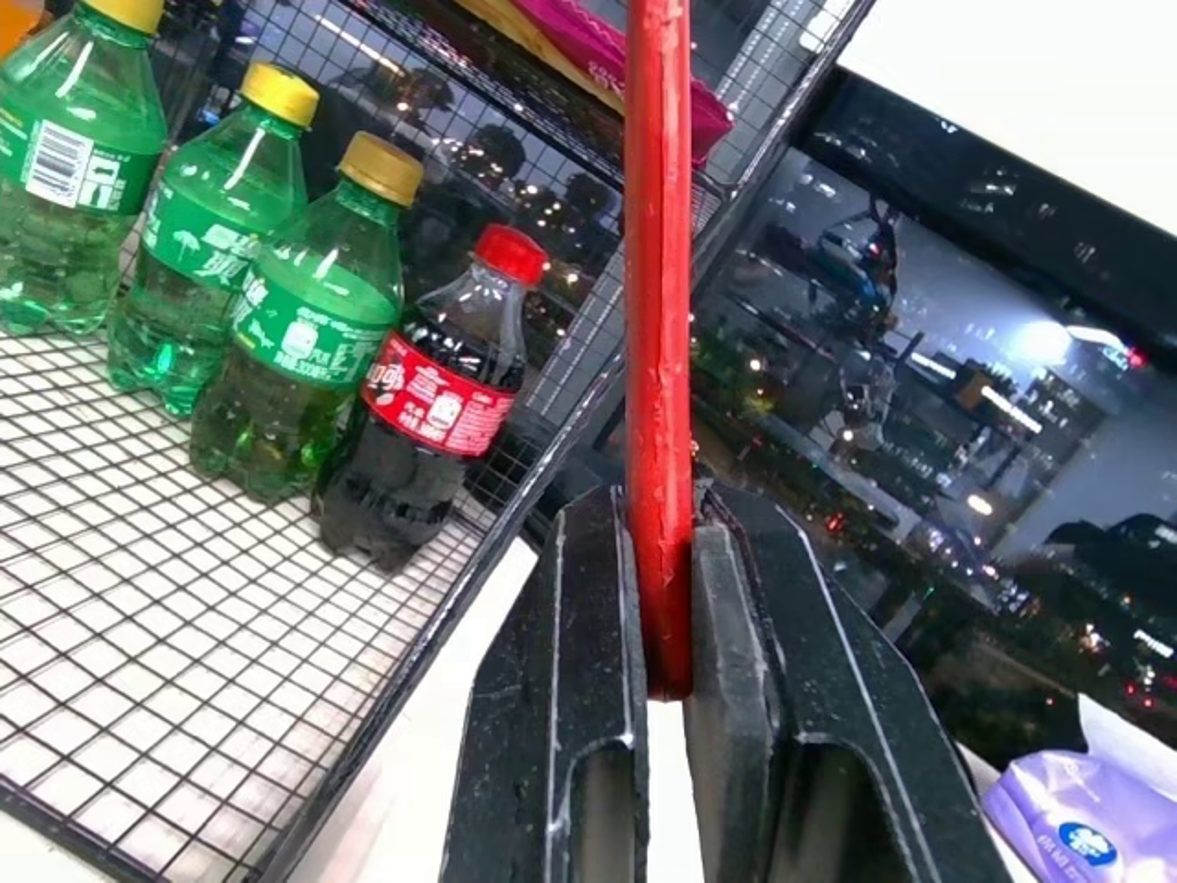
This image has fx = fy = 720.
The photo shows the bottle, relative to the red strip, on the left.
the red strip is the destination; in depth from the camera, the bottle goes closer
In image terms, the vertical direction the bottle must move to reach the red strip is down.
